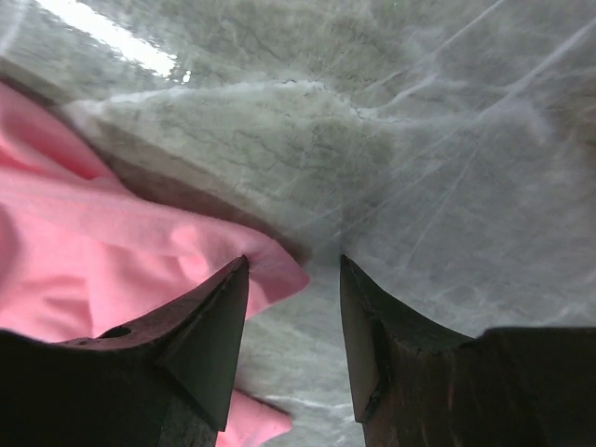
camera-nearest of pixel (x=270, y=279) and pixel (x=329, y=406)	pixel (x=270, y=279)
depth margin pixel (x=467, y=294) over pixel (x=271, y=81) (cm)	4.8
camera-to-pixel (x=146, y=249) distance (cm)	14.0
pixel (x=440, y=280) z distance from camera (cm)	15.3
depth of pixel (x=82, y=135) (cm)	12.4
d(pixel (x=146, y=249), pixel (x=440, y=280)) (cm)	11.9
